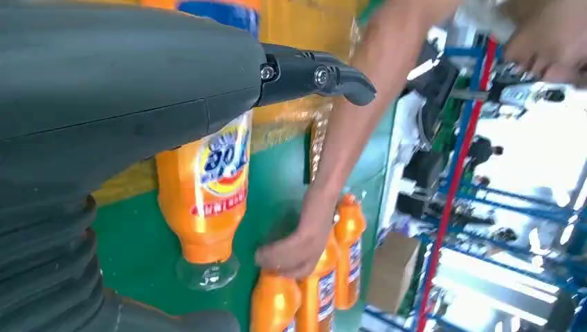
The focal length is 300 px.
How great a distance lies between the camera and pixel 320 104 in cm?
50.4

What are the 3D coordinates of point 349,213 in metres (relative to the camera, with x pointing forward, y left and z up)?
(0.601, -0.104, -0.093)

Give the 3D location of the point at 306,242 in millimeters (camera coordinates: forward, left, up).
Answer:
(410, -11, -104)

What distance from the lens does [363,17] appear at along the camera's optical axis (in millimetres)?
563

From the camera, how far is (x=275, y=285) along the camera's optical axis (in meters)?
0.424

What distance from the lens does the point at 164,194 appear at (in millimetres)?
258

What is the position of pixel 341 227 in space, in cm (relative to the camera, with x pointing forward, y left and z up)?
(59.9, -8.7, -12.2)

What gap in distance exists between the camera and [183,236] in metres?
0.272

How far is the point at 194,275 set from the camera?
0.289m

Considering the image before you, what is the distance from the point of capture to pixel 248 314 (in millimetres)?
472

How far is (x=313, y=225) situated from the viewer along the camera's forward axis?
0.409m

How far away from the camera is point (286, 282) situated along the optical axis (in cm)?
42.9
